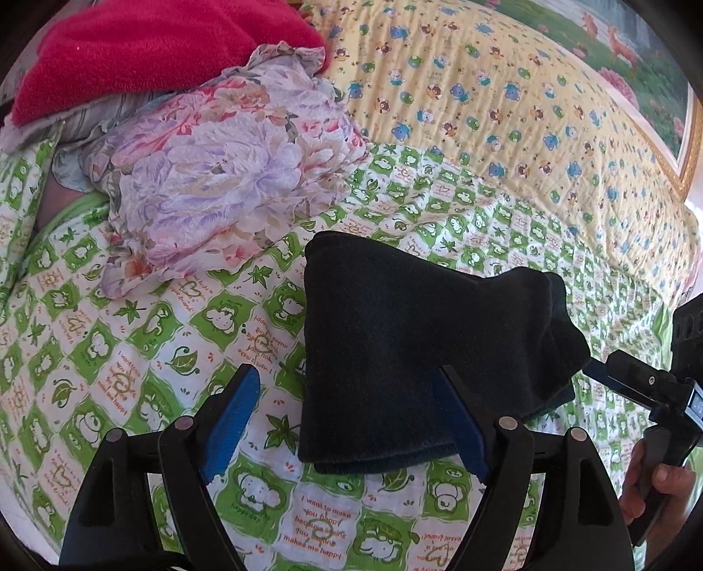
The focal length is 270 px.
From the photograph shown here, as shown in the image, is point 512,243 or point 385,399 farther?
point 512,243

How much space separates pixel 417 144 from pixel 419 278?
0.386 m

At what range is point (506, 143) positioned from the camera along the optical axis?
38.8 centimetres

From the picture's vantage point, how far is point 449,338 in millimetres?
157

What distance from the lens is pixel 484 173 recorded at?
45.0 cm

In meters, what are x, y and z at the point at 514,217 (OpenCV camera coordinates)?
(0.303, -0.138, 0.404)

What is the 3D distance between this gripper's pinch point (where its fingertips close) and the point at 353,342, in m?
0.016

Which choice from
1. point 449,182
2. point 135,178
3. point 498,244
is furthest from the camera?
point 449,182

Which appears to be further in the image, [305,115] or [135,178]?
[305,115]

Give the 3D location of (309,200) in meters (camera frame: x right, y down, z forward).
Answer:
(-0.046, -0.119, 0.326)

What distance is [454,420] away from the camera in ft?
0.268

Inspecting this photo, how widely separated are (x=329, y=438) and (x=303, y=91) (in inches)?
16.52

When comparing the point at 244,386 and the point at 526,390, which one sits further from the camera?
the point at 526,390

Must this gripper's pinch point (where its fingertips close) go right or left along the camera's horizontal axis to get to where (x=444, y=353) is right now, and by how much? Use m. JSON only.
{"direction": "right", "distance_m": 0.059}

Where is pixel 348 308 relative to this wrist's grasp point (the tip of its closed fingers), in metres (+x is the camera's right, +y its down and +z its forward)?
(0.002, -0.027, 0.026)

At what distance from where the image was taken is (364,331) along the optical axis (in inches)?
5.86

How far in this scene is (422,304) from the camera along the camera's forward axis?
0.564ft

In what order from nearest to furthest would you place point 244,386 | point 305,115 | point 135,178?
point 244,386
point 135,178
point 305,115

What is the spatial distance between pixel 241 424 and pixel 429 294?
14.1cm

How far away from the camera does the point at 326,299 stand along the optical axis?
0.160 meters

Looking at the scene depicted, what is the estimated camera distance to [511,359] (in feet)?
0.507

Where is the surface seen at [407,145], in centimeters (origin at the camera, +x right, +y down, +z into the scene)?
(11.6, -28.2, 44.7)

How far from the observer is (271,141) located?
0.290 meters

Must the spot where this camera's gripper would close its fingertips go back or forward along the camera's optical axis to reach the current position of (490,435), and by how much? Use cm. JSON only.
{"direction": "back", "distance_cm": 6.7}

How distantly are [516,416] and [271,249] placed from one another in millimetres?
247

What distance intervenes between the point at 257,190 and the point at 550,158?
0.530 metres

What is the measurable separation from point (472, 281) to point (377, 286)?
0.080 m
